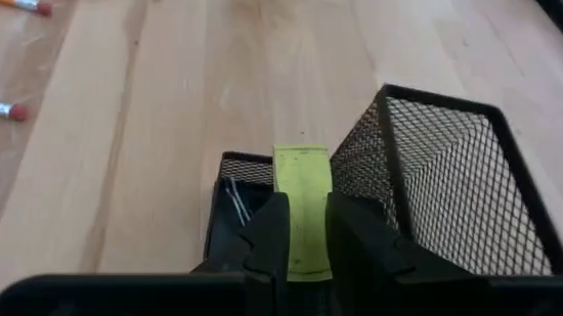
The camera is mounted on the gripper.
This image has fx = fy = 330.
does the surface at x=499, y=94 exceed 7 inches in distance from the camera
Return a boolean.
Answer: True
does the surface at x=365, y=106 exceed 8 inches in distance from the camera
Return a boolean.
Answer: True
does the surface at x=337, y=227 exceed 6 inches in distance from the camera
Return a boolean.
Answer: False
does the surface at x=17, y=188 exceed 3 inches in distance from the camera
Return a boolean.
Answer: True
